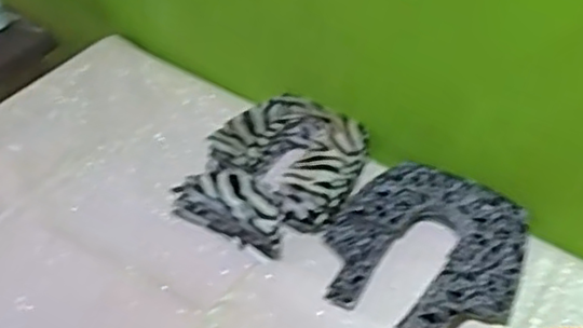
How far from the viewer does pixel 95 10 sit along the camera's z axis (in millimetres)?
1066

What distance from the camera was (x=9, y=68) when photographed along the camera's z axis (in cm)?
109.5

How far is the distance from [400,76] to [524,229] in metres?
0.210

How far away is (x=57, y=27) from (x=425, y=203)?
66.1 cm

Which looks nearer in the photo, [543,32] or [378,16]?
[543,32]

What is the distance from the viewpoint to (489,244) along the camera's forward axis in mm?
730

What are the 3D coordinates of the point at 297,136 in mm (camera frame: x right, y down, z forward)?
(9, -33, 875)

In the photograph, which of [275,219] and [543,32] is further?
[275,219]

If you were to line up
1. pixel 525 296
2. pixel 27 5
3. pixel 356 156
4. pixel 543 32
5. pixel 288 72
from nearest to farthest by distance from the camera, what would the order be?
pixel 543 32 → pixel 525 296 → pixel 356 156 → pixel 288 72 → pixel 27 5

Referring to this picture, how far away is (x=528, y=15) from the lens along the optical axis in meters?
0.650

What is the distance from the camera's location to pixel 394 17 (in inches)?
29.40

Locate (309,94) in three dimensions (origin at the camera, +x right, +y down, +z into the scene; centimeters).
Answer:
(2.3, -8.6, 89.7)

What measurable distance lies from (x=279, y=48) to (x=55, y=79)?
321mm

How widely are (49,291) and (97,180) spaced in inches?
6.00

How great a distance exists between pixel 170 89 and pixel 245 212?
284 mm

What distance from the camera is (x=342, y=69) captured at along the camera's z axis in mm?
837

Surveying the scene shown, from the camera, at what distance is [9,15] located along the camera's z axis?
1.104 m

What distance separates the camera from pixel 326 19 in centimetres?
80.1

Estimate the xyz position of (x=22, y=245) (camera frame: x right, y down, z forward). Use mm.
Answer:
(-280, 84, 792)

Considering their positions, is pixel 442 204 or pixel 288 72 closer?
pixel 442 204

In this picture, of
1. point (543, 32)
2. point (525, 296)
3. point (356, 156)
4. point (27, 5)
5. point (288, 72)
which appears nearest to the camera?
point (543, 32)

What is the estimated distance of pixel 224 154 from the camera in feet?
2.735

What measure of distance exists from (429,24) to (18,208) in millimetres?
487
